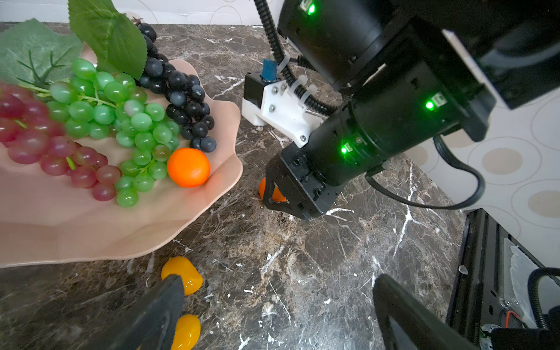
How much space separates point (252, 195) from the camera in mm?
276

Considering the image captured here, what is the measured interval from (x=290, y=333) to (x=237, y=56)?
0.49m

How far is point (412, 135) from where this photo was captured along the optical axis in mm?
125

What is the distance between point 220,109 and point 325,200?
18.0 centimetres

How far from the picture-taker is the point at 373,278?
10.87 inches

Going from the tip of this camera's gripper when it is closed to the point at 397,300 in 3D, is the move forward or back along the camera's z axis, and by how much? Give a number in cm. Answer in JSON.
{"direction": "back", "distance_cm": 1.7}

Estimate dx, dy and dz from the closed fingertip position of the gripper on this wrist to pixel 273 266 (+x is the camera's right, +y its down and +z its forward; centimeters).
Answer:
(-0.5, 5.3, 14.2)

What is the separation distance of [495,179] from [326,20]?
0.57m

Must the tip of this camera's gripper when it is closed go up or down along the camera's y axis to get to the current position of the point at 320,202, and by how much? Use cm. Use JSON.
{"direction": "up", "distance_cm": 2.8}

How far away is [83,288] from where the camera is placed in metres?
0.17

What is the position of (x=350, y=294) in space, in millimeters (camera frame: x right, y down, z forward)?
(93, 144, 252)

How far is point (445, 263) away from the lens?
0.34 metres

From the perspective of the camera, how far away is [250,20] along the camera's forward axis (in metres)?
0.56

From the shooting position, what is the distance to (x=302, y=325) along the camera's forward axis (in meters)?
0.21

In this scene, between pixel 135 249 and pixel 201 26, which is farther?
pixel 201 26

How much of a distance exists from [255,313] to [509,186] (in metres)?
0.59

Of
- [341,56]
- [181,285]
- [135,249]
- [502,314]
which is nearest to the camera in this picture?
[181,285]

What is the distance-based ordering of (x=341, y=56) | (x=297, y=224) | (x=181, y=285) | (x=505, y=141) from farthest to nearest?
(x=505, y=141) > (x=297, y=224) > (x=341, y=56) > (x=181, y=285)

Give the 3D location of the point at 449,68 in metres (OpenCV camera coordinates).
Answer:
(0.095, -0.055, 0.108)

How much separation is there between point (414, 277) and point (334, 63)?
32.9 centimetres

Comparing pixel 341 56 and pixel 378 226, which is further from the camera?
pixel 378 226

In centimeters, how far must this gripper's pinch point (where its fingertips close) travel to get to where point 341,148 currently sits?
10.7

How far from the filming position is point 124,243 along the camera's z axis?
0.513ft

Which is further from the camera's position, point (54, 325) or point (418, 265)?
point (418, 265)

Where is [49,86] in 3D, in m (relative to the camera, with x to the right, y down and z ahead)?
(-0.219, -0.079, 0.188)

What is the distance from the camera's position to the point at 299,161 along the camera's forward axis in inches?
7.05

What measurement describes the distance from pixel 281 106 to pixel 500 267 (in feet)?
1.69
